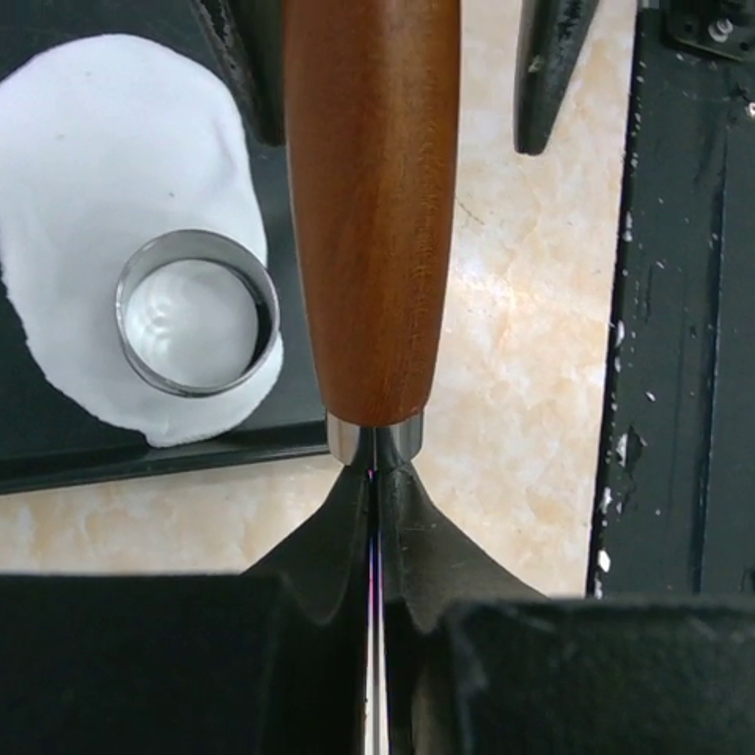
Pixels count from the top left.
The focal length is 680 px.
Q1. If the brown wooden handle near (x=371, y=63) were pushed sideways until it fit snugly against the white dough near (x=112, y=161), which way would it travel in the photo, left or right?
A1. left

Q2. For which would a laser rangefinder at the camera measure a shorter light flight time: the white dough near (x=112, y=161) or the brown wooden handle near (x=371, y=63)?
A2. the brown wooden handle

Q3. If a laser dot intended for the brown wooden handle near (x=371, y=63) fell on the white dough near (x=112, y=161), would the dot be off to the right or left of where it should be?
A3. left

